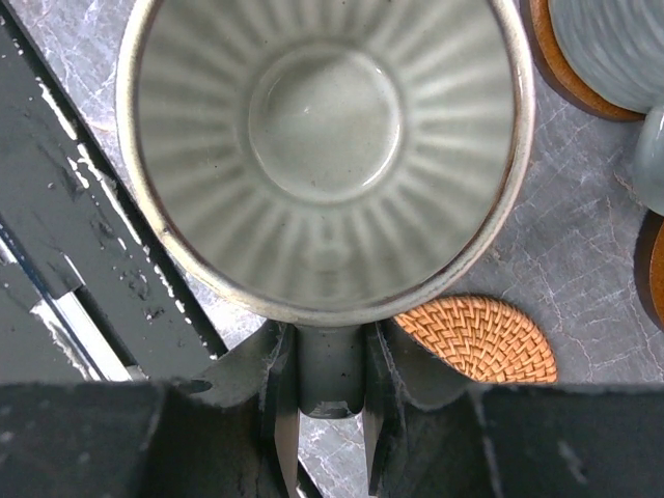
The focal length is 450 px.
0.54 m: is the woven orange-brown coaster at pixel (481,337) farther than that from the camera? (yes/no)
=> No.
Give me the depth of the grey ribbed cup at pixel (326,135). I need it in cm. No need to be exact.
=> 14
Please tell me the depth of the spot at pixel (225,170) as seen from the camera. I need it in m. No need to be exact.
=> 0.12
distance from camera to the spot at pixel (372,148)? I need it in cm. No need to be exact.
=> 13
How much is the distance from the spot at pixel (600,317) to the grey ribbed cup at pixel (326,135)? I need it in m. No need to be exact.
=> 0.17
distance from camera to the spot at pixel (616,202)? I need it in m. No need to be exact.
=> 0.20
